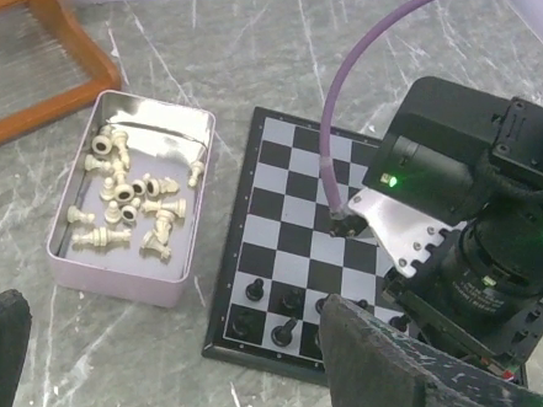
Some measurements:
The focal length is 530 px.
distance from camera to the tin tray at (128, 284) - 41.9 cm
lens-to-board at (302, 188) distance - 54.1 cm
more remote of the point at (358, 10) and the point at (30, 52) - the point at (358, 10)
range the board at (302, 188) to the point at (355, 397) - 42.6 cm
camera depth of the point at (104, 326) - 42.3 cm
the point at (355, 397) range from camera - 11.9 cm
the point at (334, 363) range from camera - 13.6 cm
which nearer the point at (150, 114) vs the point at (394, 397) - the point at (394, 397)
